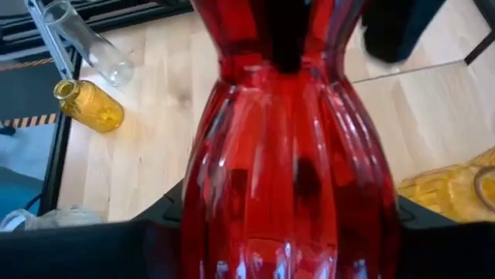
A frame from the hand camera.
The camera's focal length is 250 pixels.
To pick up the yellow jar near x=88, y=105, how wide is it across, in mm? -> A grasp on the yellow jar near x=88, y=105 requires a jaw opening of about 60 mm.
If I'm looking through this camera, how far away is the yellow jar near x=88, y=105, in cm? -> The range from the camera to the yellow jar near x=88, y=105 is 38.3 cm.
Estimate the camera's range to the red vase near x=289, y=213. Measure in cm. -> Looking through the camera, the red vase near x=289, y=213 is about 6.3 cm away.
